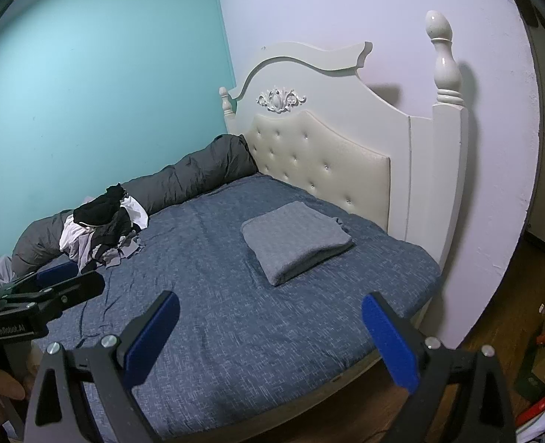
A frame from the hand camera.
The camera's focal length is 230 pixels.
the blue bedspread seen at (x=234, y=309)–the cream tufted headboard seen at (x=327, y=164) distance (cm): 51
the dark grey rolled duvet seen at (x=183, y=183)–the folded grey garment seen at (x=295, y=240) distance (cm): 80
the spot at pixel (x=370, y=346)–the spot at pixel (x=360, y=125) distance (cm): 51
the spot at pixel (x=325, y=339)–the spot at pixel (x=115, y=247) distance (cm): 87
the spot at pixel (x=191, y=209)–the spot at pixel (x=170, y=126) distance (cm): 64
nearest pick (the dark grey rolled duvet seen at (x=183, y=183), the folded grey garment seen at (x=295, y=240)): folded grey garment
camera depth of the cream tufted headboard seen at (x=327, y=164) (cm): 71
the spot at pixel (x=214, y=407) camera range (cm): 28
